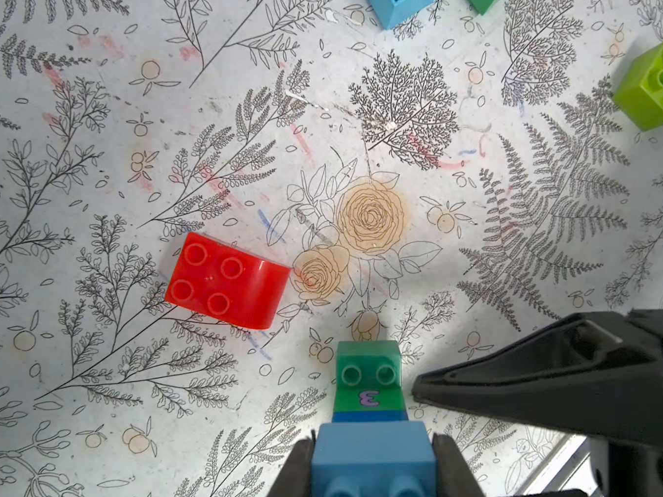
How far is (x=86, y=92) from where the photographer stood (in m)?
0.17

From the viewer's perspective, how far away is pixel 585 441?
19.2 cm

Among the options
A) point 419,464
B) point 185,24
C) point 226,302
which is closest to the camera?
point 419,464

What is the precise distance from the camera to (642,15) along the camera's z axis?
195 mm

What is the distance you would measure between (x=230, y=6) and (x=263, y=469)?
22.6cm

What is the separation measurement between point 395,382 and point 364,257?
64 mm

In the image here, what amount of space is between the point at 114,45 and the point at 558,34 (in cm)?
24.1

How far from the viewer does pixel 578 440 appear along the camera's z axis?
192 mm

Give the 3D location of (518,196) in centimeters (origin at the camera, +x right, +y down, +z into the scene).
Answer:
(11.3, -2.9, 18.9)

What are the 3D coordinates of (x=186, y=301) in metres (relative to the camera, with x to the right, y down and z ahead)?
(-0.065, 0.023, 0.158)

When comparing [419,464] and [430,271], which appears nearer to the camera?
[419,464]

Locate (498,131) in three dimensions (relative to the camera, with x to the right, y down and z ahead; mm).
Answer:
(99, -64, 188)

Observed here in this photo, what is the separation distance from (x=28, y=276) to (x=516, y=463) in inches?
11.01

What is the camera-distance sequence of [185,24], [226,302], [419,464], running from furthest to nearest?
[185,24] > [226,302] > [419,464]

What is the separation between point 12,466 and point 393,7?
0.901ft

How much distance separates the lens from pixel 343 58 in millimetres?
182

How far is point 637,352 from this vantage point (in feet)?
0.29

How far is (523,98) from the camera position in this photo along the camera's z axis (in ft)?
0.62

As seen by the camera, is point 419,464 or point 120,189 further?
point 120,189

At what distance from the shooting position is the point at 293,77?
18.1 cm

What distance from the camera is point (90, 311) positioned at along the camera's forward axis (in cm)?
17.4

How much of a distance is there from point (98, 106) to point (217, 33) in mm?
65
